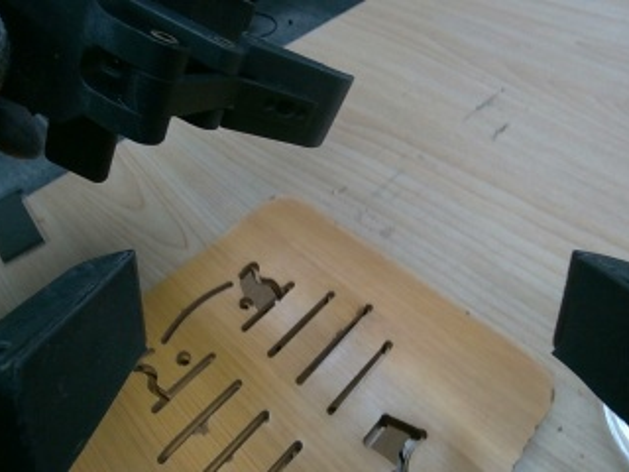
The distance from the slotted wooden board seen at (317, 362) to pixel (490, 394) is 2.3 inches.
The distance from pixel (344, 402) to pixel (517, 254) is 4.2 inches.
The distance from pixel (504, 325) to pixel (83, 154) is 6.4 inches.
